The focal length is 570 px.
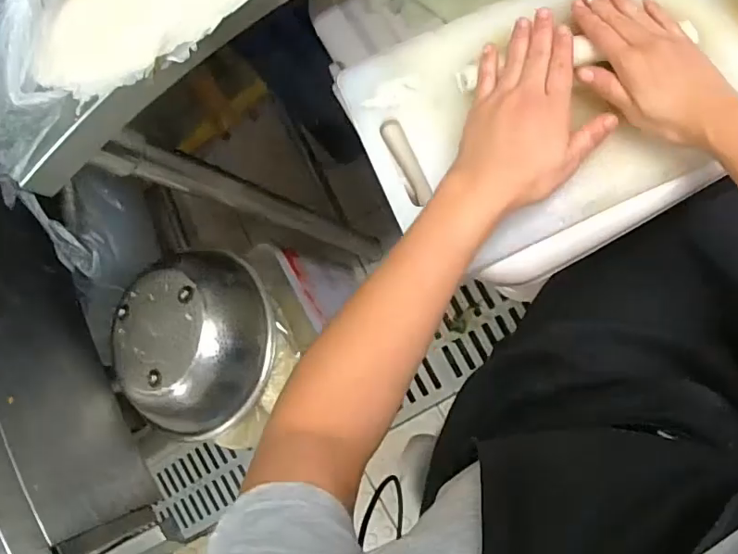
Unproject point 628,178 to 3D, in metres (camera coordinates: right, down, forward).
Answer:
(0.201, -0.082, 0.416)

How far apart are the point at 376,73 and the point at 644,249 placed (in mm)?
309

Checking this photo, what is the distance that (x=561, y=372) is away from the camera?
465 millimetres

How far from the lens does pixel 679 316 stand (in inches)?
18.83

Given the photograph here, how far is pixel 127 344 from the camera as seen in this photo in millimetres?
673

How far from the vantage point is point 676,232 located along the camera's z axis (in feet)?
1.664

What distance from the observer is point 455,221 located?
36.9 cm

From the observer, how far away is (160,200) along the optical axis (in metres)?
1.235

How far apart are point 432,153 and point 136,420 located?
0.896 metres

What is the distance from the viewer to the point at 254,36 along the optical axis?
107.3 cm

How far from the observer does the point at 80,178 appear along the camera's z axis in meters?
1.017

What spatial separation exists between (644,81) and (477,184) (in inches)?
5.93

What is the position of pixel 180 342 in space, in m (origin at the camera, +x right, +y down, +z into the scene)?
(-0.227, 0.071, 0.653)

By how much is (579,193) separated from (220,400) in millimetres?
479

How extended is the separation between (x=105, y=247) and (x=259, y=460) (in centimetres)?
73.9

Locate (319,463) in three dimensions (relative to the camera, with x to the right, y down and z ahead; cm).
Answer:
(-3.2, 10.9, 32.8)

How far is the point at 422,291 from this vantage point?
0.367 meters
